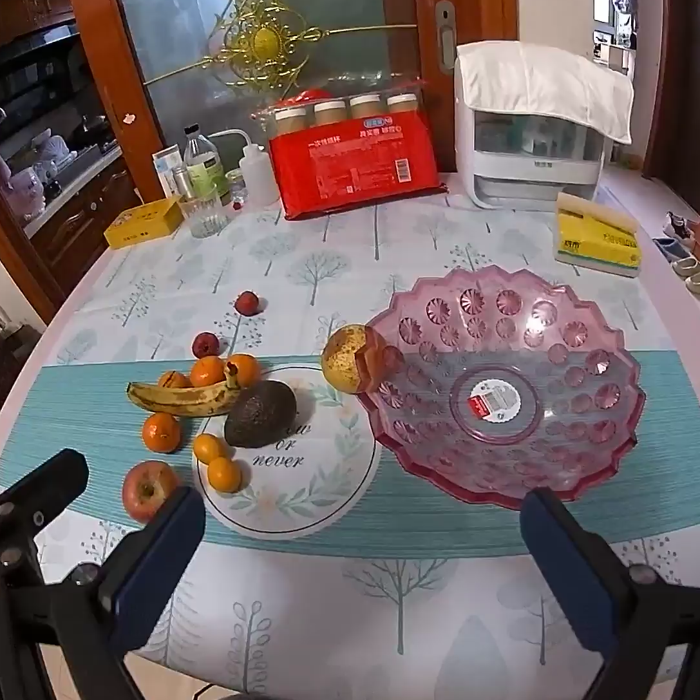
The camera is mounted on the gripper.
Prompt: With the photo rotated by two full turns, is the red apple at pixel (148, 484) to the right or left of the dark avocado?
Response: left

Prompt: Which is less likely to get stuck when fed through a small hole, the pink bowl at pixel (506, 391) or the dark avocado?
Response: the dark avocado

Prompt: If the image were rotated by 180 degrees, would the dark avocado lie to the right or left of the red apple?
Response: left

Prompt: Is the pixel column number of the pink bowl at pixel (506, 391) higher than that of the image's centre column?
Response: yes

